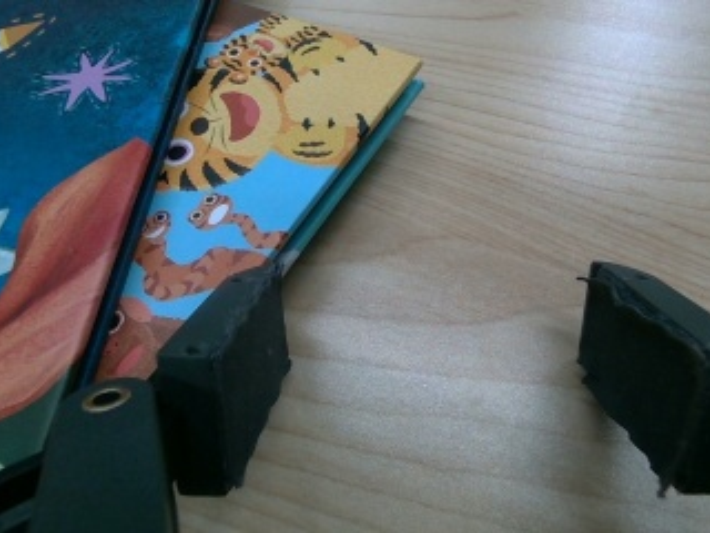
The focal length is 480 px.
Prompt: Is the surface at column 127, row 61 located more distant from the camera compared to the surface at column 249, row 325?
Response: yes

Prompt: Estimate the camera's range to the surface at column 697, row 443. [cm]
Response: 6.1cm

Prompt: Tell me the distance from the viewpoint to the surface at column 593, row 338. [cm]
Response: 8.4cm

